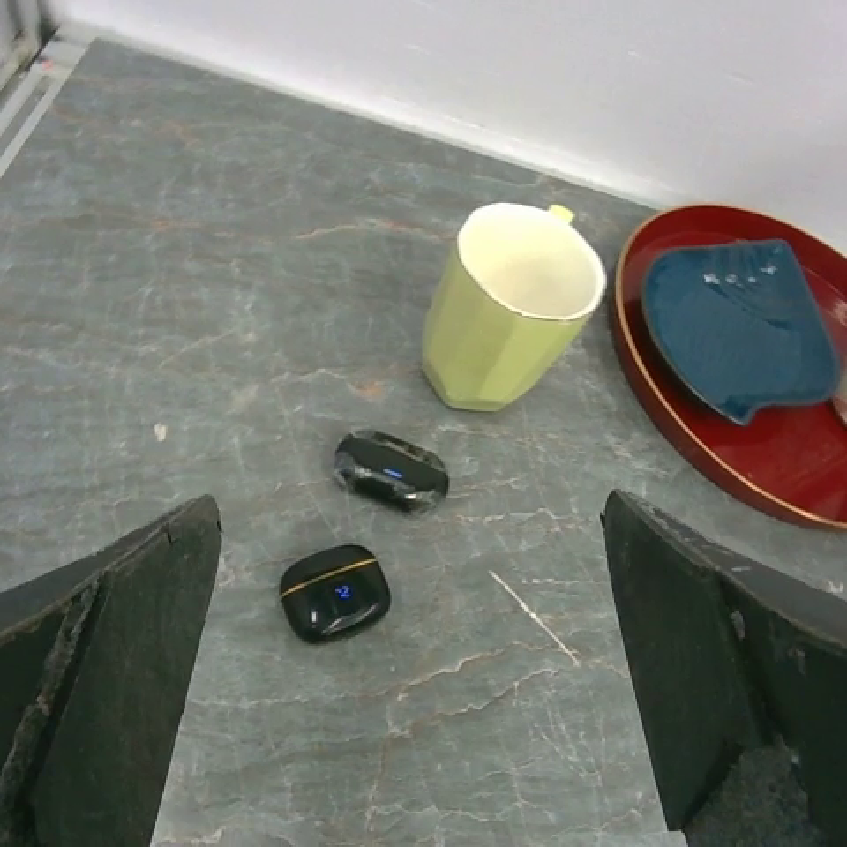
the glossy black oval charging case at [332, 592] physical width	2.0 in
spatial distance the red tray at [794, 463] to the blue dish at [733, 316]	4.8 in
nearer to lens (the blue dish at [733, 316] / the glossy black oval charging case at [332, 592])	the glossy black oval charging case
